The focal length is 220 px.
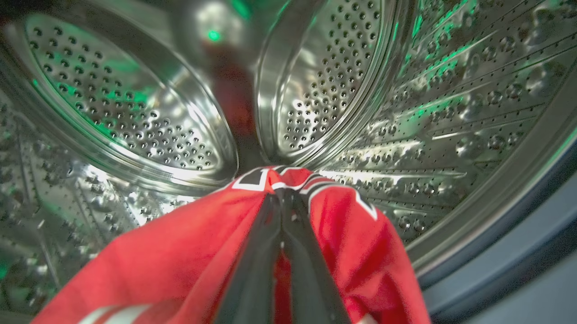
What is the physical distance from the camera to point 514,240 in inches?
3.93
